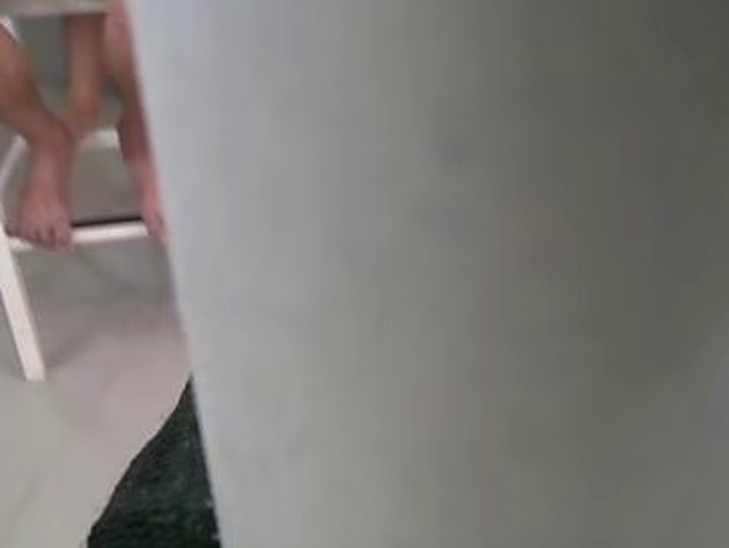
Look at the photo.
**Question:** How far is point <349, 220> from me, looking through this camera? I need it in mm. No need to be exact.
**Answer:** 61 millimetres

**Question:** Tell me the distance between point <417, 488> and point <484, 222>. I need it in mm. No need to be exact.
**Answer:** 21 millimetres

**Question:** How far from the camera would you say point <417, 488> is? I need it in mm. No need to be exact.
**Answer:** 64 millimetres

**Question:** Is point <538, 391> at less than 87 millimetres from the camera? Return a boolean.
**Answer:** true

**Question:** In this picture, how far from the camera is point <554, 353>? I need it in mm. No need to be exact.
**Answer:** 60 millimetres

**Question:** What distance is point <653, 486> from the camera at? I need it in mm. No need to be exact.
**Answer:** 62 millimetres

